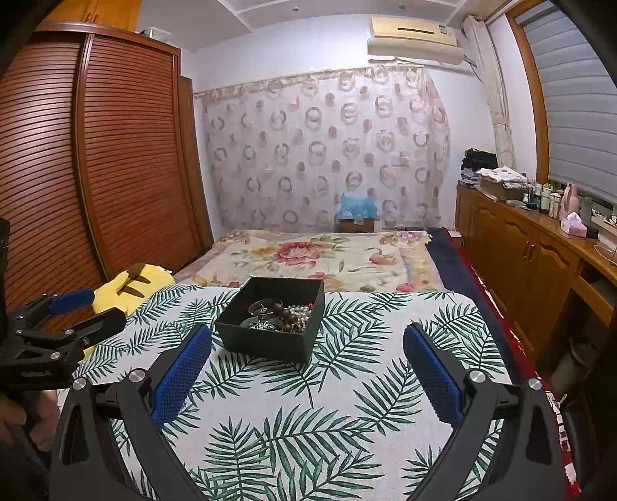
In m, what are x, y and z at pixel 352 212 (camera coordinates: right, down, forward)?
(0.397, -0.417, 2.052)

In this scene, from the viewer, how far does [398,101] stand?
1.618m

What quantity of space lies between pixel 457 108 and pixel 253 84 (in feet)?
6.249

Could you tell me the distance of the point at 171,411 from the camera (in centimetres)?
6.3

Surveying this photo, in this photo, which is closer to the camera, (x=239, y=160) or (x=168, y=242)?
(x=168, y=242)

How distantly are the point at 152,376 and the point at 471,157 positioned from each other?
2.277 meters

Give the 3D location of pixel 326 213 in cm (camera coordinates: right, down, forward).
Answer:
(17.9, -43.8, 219.7)

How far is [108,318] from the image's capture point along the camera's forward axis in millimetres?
118

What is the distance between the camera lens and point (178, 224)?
1.243 metres

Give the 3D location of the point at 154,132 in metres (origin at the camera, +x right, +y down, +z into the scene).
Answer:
(-0.821, -0.688, 0.947)

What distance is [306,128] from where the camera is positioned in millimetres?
1887

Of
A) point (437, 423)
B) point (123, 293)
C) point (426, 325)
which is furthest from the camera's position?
point (123, 293)

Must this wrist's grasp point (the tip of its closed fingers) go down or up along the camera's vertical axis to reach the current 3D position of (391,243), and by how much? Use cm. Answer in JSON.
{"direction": "up", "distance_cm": 12.9}

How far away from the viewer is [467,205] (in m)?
1.667

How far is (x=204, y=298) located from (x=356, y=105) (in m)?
2.014

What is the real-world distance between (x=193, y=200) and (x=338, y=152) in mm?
1296

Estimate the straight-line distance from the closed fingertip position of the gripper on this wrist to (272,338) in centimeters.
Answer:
16.7

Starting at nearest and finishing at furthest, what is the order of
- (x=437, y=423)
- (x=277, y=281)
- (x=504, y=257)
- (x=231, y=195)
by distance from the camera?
1. (x=437, y=423)
2. (x=277, y=281)
3. (x=504, y=257)
4. (x=231, y=195)

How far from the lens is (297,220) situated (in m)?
2.269

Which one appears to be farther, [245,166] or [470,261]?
[245,166]

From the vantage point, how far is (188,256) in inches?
52.58

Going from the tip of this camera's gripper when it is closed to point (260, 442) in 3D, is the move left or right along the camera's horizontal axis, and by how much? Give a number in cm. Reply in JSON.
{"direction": "left", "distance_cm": 5.0}

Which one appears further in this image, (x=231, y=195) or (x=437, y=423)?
(x=231, y=195)

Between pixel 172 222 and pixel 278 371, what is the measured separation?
3.988 ft

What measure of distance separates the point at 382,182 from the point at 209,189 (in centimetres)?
171.1

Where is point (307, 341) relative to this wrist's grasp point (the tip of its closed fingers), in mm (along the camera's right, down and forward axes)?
(-1, 65, 156)

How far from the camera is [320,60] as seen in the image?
1.584 metres
